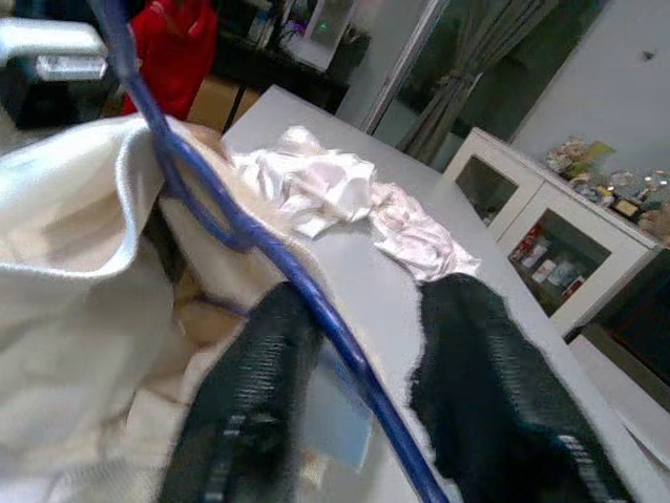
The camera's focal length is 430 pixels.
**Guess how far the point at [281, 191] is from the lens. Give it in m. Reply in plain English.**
In camera coordinates, the point at [281, 191] has a depth of 0.611 meters.

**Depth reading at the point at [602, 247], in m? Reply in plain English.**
The z-distance from the camera to the point at [602, 247] is 1.173 meters.

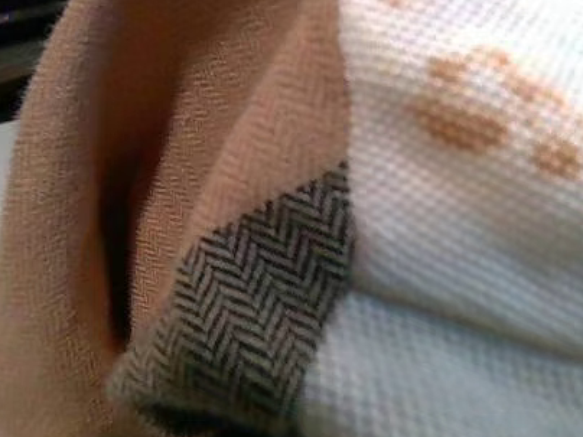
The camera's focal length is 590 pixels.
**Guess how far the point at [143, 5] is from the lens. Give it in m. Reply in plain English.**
In camera coordinates, the point at [143, 5] has a depth of 0.067 meters.

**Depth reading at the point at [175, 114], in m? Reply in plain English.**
The z-distance from the camera to the point at [175, 114] is 0.073 meters.

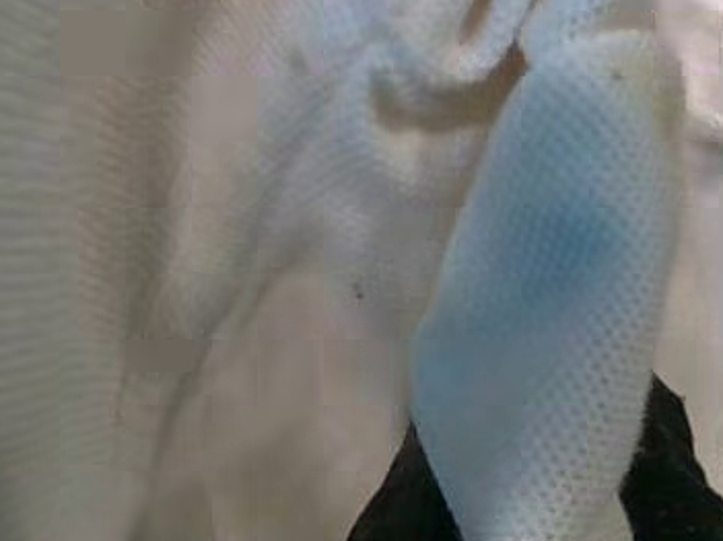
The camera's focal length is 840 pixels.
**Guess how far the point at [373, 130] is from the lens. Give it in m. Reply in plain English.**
In camera coordinates, the point at [373, 130] has a depth of 0.076 meters.

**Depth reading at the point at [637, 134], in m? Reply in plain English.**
The z-distance from the camera to the point at [637, 134] is 0.055 meters.

